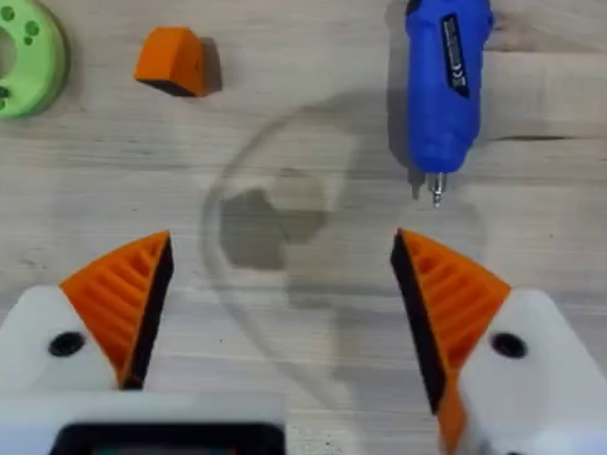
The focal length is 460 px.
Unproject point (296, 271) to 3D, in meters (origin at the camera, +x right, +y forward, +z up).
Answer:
(-0.006, 0.354, -0.033)

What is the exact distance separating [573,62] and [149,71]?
0.936 ft

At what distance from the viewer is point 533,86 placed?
33.4 cm

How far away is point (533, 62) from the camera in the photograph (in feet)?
1.085

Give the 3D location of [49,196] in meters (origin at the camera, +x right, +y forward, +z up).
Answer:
(-0.193, 0.342, 0.024)

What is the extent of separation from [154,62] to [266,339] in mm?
218

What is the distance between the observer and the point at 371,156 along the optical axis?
0.340 metres

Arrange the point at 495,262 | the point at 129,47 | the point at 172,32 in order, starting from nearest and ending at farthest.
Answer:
the point at 172,32, the point at 129,47, the point at 495,262

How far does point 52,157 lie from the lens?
0.337m

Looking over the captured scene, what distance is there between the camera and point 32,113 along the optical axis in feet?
1.067

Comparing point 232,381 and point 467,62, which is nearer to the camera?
point 467,62

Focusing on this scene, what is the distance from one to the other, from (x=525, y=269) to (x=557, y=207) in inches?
1.98

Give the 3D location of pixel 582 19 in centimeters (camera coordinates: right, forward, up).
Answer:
(19.0, 32.7, 14.3)

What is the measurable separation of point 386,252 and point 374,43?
15.0 centimetres

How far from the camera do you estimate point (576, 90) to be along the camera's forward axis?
0.334 meters

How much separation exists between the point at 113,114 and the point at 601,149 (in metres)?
0.353

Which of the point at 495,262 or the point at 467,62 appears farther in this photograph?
the point at 495,262

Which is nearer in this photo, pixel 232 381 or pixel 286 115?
pixel 286 115

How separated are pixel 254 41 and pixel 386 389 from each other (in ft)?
0.928

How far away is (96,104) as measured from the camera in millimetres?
331

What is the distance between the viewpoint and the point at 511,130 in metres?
0.338

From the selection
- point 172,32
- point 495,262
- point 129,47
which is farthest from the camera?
point 495,262

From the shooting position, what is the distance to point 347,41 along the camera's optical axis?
0.326m
